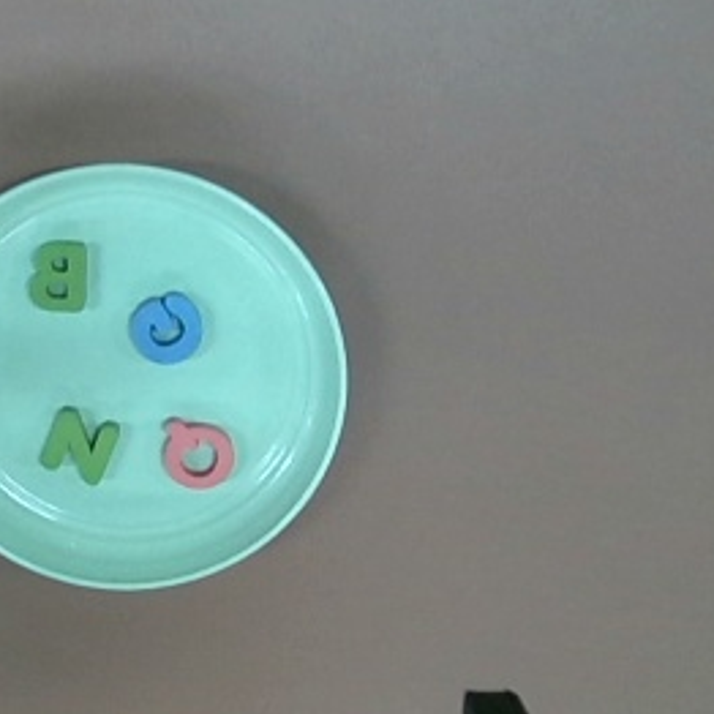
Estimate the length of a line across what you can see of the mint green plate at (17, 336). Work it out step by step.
Real size: about 19.7 cm
Opposite edges: (121, 164), (121, 587)
Size in the image = 587 - 164 = 423 px
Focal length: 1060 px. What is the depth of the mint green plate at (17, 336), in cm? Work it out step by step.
Depth = focal length * real size / size in the image = 1060 * 19.7 / 423 = 49.4 cm
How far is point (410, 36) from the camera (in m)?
0.450
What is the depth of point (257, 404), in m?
0.491
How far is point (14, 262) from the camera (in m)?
0.470
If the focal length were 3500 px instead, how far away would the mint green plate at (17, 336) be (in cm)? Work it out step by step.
Depth = focal length * real size / size in the image = 3500 * 19.7 / 423 = 163.0 cm
